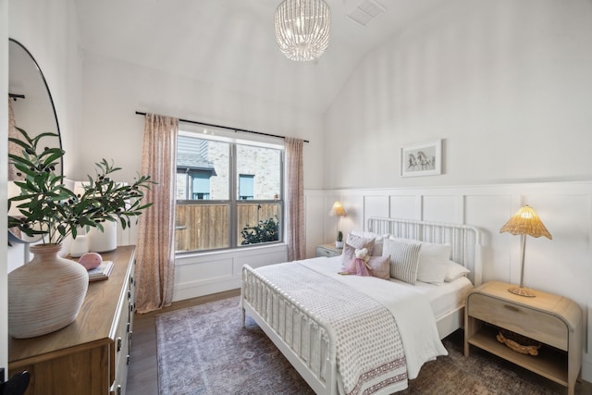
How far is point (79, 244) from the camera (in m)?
2.049
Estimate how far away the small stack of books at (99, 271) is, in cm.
156.6
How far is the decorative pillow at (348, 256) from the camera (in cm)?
273.2
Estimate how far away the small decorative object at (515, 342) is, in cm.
200.6
